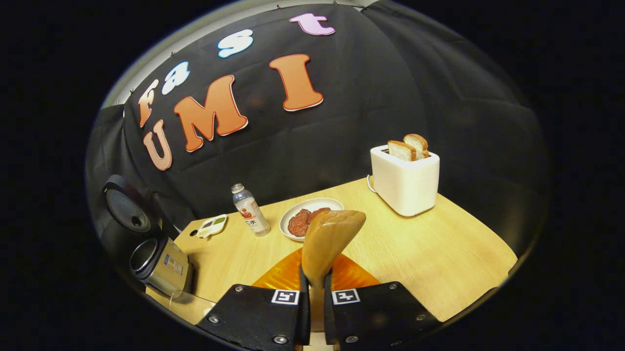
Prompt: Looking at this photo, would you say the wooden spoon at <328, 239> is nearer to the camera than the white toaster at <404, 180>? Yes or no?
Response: Yes

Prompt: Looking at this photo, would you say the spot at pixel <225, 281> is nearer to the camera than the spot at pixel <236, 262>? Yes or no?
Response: Yes

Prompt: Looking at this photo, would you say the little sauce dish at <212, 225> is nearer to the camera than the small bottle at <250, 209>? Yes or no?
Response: No

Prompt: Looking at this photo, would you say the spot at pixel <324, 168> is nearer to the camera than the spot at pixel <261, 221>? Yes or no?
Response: No

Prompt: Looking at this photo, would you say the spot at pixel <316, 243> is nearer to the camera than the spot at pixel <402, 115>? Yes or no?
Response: Yes

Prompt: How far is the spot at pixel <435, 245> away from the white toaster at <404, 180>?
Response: Close to 178mm.

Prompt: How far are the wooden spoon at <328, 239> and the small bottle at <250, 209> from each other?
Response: My estimate is 395mm.

